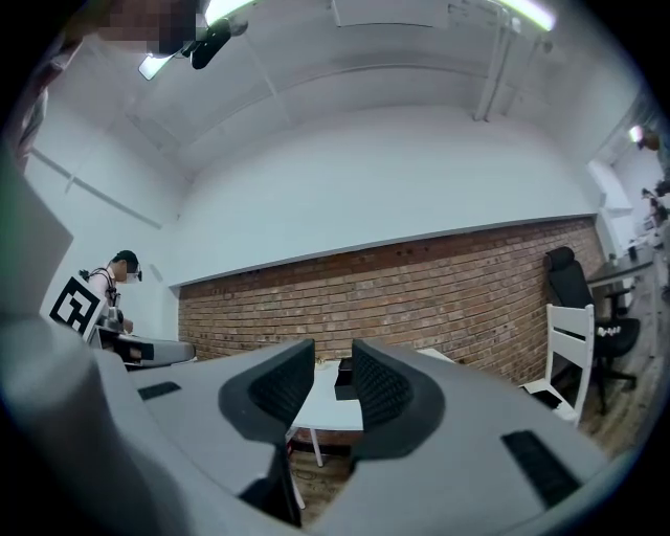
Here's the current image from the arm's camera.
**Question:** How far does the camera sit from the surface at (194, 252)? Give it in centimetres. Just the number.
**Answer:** 124.8

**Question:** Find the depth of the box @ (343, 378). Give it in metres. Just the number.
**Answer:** 0.528

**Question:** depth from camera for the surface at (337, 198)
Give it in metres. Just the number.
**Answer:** 1.042

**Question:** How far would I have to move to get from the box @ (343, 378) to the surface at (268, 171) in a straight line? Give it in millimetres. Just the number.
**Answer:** 1665

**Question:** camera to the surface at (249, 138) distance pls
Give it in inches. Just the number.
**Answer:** 59.1

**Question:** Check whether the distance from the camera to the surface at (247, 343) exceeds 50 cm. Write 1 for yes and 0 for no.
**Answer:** 1

